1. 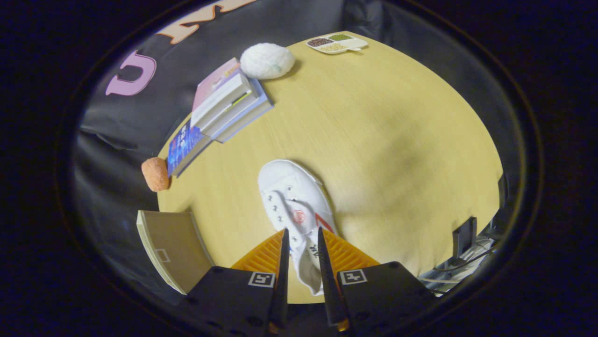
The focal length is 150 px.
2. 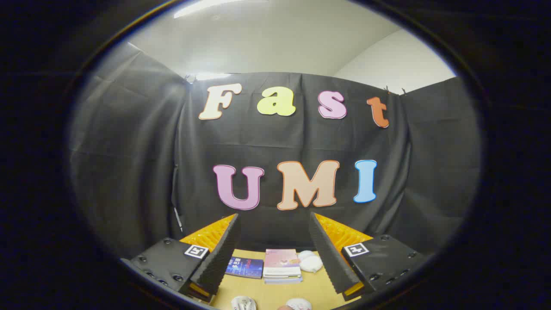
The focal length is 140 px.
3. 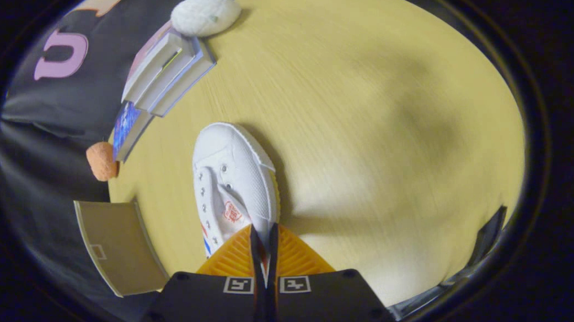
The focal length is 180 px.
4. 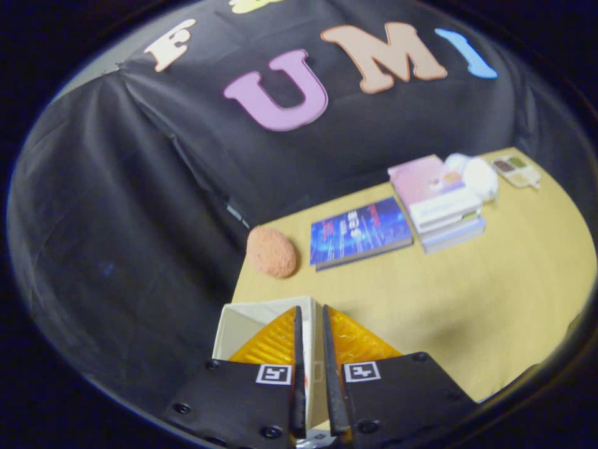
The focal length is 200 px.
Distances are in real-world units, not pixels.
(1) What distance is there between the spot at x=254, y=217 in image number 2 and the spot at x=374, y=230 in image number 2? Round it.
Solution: 91 cm
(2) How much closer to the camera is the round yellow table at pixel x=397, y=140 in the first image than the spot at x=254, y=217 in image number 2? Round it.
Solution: 59 cm
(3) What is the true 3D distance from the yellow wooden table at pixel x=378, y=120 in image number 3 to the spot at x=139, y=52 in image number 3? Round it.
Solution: 58 cm
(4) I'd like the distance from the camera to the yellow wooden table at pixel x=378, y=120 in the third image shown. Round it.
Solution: 16 cm
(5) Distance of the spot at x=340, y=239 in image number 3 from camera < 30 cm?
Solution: yep
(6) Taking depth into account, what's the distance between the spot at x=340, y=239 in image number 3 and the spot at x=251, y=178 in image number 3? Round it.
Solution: 12 cm
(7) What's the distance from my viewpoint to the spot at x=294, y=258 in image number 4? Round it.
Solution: 57 cm
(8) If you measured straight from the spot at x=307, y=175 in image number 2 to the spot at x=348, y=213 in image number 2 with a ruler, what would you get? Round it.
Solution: 42 cm
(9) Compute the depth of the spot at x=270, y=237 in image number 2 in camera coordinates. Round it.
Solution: 79 cm
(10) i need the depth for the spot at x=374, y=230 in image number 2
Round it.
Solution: 77 cm
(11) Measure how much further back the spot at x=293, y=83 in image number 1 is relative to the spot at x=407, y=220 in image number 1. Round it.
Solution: 11 cm
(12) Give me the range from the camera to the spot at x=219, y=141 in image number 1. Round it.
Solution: 34 cm
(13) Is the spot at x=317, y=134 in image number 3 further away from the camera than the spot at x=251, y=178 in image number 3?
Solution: yep
